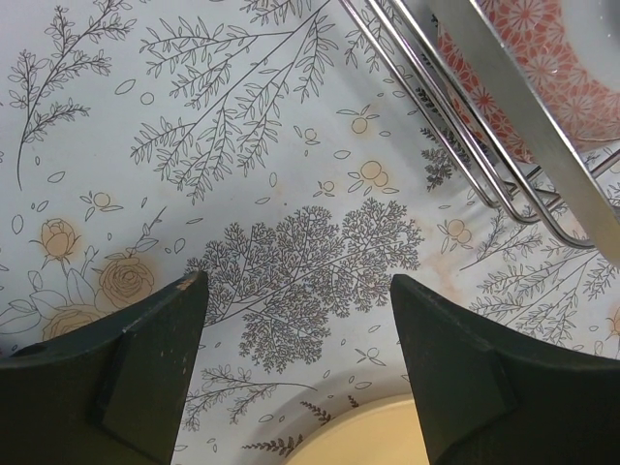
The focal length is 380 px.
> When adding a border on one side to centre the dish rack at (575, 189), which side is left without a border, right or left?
Left
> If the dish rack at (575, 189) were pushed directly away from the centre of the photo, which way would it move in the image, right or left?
Right
